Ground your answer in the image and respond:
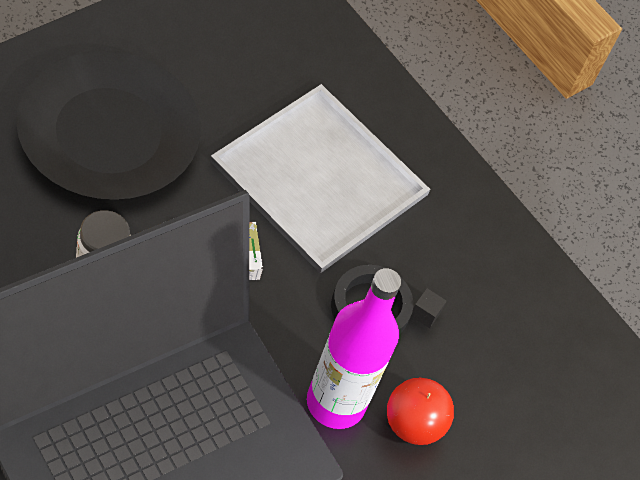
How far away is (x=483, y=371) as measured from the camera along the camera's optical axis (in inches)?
77.10

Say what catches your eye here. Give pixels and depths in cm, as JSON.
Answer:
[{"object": "bottle", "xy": [355, 355], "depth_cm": 172.1}, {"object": "tray", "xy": [320, 177], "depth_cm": 207.1}]

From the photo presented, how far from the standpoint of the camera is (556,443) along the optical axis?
6.305ft

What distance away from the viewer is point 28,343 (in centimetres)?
171.8

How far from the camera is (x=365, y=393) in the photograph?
71.04 inches

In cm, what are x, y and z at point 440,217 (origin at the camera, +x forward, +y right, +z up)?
(207.5, 16.5, 3.1)

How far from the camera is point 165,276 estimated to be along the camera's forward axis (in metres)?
1.779

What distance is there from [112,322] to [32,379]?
0.370 ft

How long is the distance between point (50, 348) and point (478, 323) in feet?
1.890

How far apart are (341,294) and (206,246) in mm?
241

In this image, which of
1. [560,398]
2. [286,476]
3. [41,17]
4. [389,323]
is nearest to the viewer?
[389,323]

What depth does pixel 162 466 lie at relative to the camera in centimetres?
179.7

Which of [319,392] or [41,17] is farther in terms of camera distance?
[41,17]

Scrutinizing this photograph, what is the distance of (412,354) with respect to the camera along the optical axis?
1.953 m

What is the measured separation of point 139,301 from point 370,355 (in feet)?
0.925

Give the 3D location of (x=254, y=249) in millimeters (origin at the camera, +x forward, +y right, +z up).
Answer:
(1961, -85, -12)

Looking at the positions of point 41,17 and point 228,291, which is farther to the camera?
point 41,17

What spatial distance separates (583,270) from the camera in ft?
10.138
